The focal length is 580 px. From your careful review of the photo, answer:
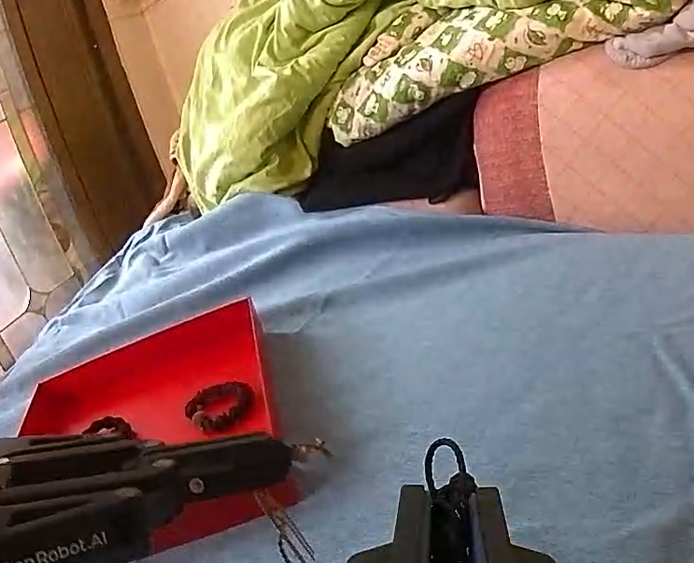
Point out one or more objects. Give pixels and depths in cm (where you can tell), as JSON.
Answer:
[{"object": "tray", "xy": [141, 378], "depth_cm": 51.0}, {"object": "dark blue cord", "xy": [445, 471]}]

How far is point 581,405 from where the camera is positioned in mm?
312

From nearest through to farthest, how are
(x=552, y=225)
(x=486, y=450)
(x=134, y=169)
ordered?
(x=486, y=450), (x=552, y=225), (x=134, y=169)

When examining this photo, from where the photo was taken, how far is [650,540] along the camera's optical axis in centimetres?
21.4

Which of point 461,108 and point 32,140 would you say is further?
point 32,140

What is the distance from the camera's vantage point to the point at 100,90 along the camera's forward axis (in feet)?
3.805

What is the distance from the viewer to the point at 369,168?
73.0 centimetres

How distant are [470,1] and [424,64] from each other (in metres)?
0.091

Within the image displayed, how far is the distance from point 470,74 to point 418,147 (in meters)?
0.126

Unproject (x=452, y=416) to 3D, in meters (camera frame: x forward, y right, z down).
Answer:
(0.342, 0.065, 0.083)

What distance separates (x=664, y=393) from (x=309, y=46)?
2.005 ft

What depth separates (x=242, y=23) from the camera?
794 millimetres

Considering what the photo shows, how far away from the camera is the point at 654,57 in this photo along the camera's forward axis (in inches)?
18.40

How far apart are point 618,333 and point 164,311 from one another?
46.2 centimetres

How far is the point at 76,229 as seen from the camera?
1.150 m

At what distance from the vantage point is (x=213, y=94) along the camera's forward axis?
812 millimetres

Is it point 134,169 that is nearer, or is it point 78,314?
point 78,314

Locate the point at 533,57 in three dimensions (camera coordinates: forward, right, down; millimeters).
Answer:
(551, 187, -242)
